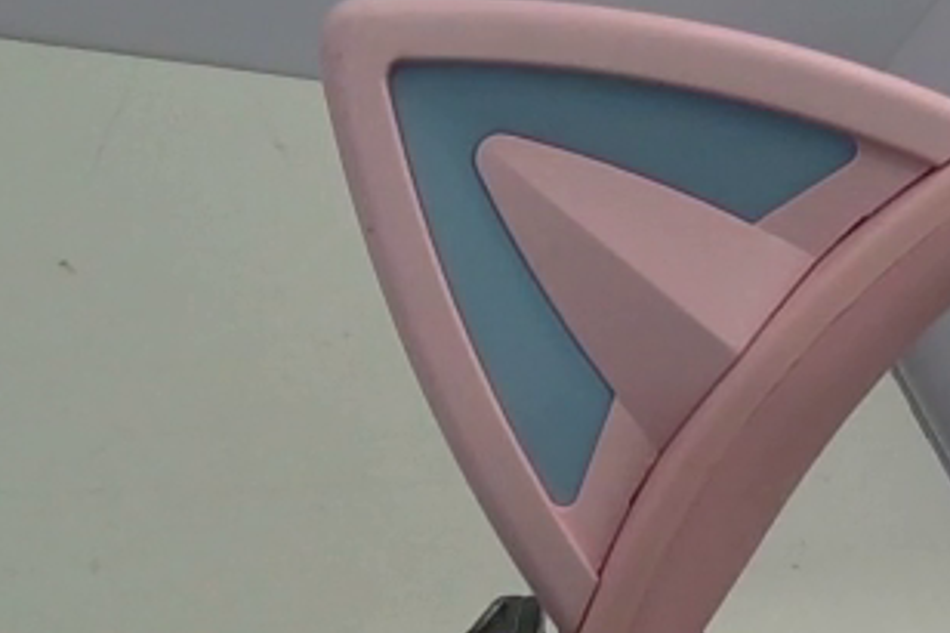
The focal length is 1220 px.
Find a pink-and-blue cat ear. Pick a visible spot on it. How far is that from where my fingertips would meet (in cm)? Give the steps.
Where the fingertips would meet: at (596, 630), depth ≈ 14.9 cm
Pink-and-blue cat ear: at (596, 189), depth ≈ 9.6 cm
Forward = object depth - fingertip depth = 9.6 - 14.9 = -5.3 cm
Right of the fingertips ≈ 0.2 cm
Down from the fingertips ≈ -4.1 cm
Distance = √(forward² + right² + down²) = √((-5.3)² + 0.2² + (-4.1)²) = 6.7 cm
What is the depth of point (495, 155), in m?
0.10
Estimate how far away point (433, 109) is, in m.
0.10
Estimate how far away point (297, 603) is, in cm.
59.8
